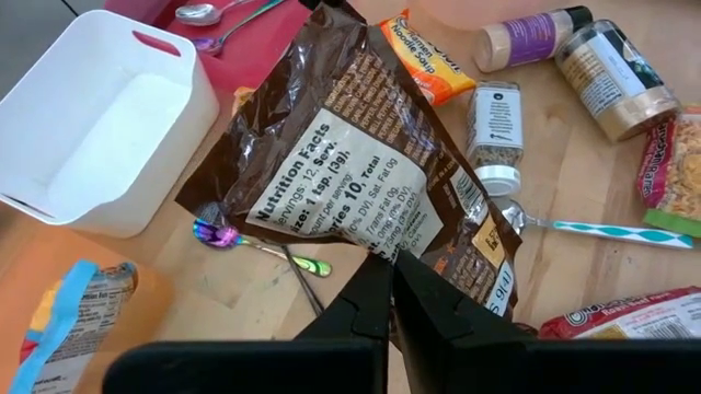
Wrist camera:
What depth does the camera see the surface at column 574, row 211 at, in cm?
33.5
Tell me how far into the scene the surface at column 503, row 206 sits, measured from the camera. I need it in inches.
12.7
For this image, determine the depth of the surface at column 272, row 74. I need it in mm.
97
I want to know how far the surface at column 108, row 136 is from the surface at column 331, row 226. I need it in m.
0.398
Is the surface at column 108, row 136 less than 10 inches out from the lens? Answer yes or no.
No.
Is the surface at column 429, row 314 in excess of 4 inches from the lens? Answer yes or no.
No.
